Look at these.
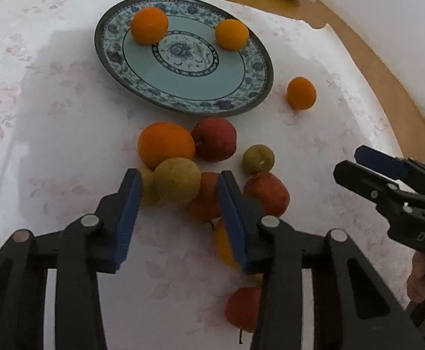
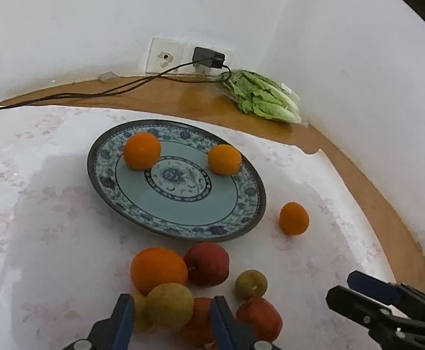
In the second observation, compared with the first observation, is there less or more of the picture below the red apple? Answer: less
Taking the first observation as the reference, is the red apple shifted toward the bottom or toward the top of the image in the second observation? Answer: toward the bottom
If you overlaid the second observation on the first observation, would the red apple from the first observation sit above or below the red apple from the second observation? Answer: above
